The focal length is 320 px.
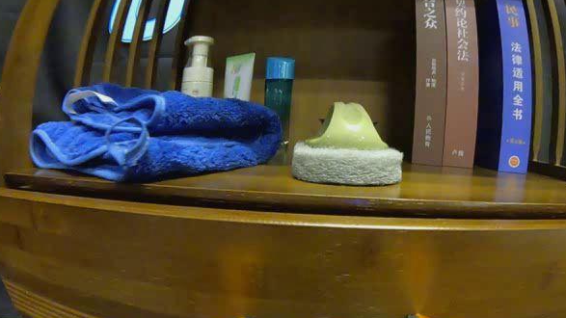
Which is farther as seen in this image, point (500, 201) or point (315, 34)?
point (315, 34)

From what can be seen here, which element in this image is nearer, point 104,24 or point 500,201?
point 500,201

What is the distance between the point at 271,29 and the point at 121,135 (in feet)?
1.271

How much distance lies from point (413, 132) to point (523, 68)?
166 millimetres

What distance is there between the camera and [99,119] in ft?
0.697

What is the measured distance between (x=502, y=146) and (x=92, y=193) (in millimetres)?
384

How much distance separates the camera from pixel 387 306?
12.1cm

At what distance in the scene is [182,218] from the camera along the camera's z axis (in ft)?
0.435

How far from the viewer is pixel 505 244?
0.112 meters

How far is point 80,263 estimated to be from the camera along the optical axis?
0.469 feet

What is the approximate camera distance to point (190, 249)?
0.133 metres

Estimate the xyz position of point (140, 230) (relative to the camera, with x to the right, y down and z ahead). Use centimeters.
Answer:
(-6.9, 3.6, 13.6)

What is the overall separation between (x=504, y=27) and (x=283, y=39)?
0.337 meters

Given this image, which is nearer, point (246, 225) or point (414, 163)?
point (246, 225)

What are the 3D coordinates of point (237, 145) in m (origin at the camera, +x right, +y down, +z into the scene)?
(-0.037, -0.013, 0.256)

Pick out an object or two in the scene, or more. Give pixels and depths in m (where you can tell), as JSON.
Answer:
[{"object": "teal bottle", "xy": [279, 88], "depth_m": 0.404}, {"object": "pump bottle", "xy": [198, 66], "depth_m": 0.415}, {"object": "small carton", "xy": [238, 75], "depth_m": 0.415}, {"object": "countertop", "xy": [480, 195]}, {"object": "folded blue towel", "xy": [156, 131], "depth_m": 0.198}]

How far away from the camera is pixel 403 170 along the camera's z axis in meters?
0.267

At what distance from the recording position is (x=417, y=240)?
119 millimetres
